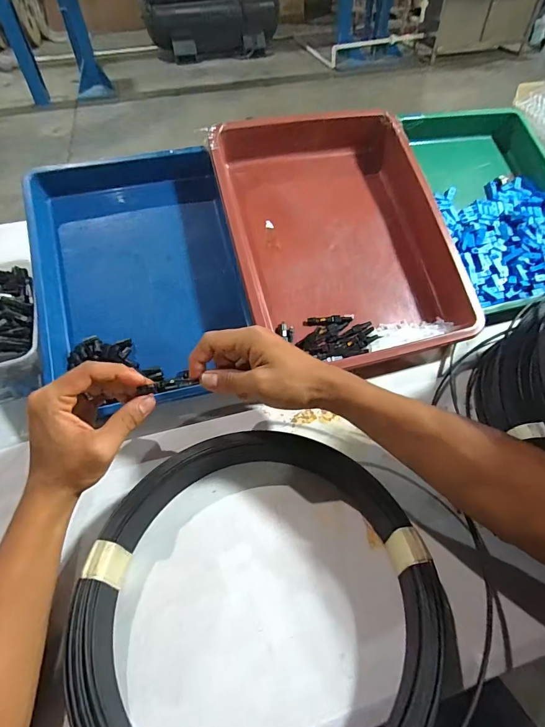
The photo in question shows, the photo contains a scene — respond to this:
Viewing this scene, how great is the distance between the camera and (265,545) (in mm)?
342

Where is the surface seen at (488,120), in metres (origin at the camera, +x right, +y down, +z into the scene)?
(0.345, -0.387, 0.619)

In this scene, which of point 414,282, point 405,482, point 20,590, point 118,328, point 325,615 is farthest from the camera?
point 414,282

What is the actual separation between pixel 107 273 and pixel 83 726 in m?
0.420

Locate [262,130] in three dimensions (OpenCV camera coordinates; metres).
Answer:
(-0.013, -0.316, 0.529)

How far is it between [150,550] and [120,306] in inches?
10.92

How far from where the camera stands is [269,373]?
0.320 metres

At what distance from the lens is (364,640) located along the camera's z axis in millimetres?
297

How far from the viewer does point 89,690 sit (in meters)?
0.249

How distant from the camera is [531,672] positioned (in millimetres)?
841

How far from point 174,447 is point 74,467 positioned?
12.9 centimetres

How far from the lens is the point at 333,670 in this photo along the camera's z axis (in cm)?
28.7

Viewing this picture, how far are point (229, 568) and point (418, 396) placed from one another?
26.6 centimetres

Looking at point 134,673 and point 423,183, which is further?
point 423,183

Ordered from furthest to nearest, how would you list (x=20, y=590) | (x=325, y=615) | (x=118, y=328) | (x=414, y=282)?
(x=414, y=282), (x=118, y=328), (x=325, y=615), (x=20, y=590)

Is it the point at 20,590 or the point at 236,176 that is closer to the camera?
the point at 20,590

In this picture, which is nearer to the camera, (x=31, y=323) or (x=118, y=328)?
(x=31, y=323)

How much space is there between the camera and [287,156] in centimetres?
54.6

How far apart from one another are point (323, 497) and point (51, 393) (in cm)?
25.1

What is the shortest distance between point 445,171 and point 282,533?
58.2 cm

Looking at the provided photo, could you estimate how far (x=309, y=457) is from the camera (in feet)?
1.201

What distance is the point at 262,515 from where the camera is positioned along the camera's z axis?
1.178 ft

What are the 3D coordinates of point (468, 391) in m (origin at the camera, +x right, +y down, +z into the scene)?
(0.222, 0.032, 0.439)
